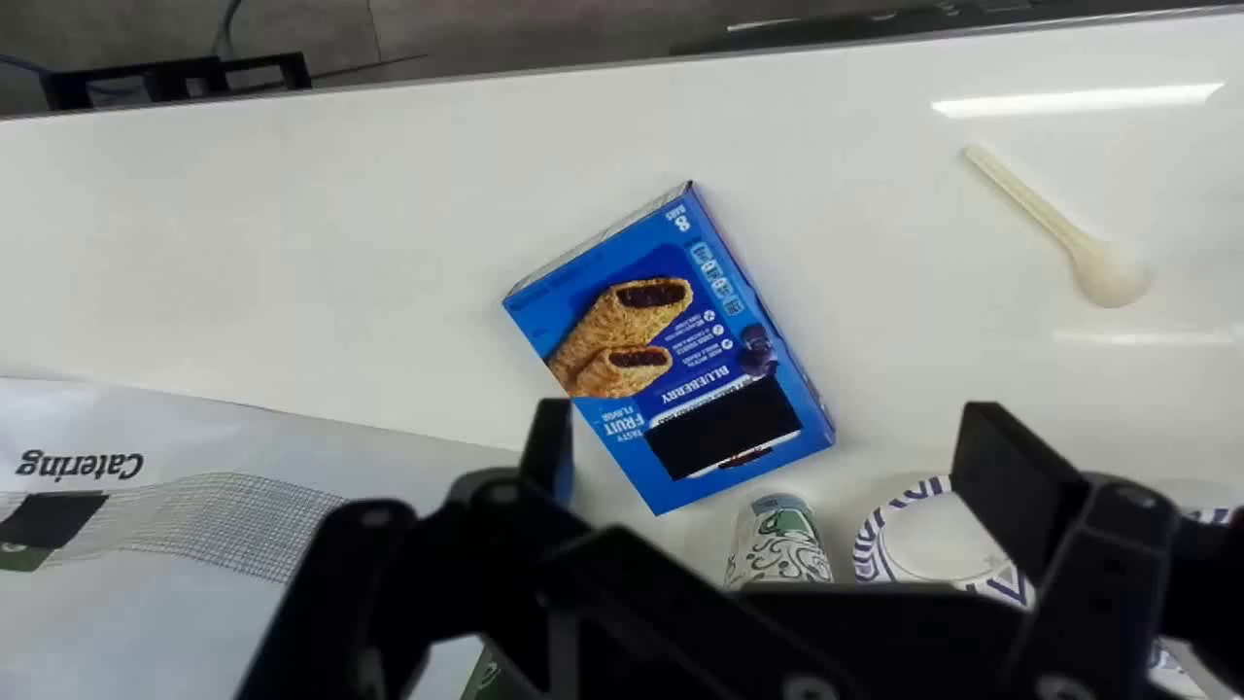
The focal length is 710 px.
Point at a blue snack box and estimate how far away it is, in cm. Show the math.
Position in the image: (670, 340)
Edge pixels: (593, 238), (741, 482)
Size in pixels = sqrt((741 - 593)**2 + (482 - 238)**2) = 285 px
Actual size ~ 20.1 cm
Depth = focal length * actual size / size in pixels = 710 * 20.1 / 285 = 50.1 cm
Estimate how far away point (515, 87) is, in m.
0.450
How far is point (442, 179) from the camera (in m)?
0.486
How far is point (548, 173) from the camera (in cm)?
47.2
